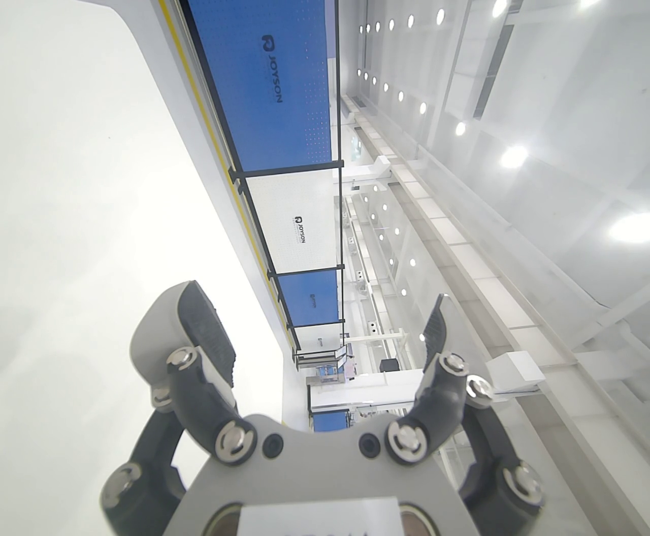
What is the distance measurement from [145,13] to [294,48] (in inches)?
28.88

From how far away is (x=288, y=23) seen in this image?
1270 mm

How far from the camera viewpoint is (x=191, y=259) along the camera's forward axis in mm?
332

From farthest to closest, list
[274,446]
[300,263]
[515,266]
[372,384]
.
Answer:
[372,384]
[515,266]
[300,263]
[274,446]

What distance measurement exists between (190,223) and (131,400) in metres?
0.227

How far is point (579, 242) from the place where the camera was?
2.418 meters

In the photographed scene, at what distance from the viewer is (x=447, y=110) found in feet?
13.002

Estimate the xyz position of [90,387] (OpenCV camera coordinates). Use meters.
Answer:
(-0.186, 0.093, 0.184)

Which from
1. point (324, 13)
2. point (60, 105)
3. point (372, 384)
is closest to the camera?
point (60, 105)

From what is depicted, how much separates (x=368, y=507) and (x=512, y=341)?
146.87 inches

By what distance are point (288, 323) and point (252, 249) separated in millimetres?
1179

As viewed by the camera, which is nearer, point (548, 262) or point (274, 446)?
point (274, 446)

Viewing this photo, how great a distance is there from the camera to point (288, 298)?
2.685 m

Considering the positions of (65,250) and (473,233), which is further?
(473,233)

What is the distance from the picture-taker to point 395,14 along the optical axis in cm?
501.1

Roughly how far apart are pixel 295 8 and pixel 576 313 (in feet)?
12.209

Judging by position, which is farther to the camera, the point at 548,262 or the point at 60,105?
the point at 548,262

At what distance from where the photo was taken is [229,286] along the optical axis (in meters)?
0.464

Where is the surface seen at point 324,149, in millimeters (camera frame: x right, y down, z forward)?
(49, -931, 1698)

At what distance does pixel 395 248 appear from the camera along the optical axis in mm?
5630

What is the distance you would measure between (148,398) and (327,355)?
11.391ft

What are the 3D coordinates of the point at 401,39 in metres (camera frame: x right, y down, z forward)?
(1.798, -5.072, 4.903)

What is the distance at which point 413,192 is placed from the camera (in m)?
4.753
